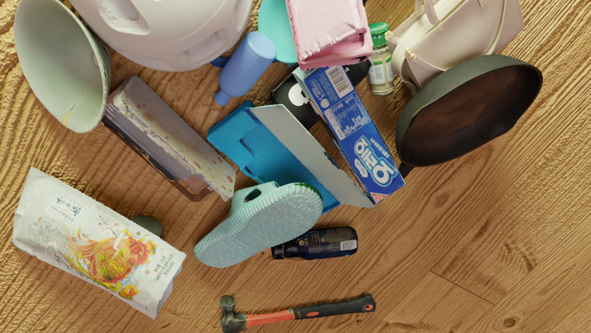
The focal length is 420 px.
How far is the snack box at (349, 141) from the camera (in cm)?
59.3
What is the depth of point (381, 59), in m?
0.630
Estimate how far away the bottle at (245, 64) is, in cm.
59.9
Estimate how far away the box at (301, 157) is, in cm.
67.3
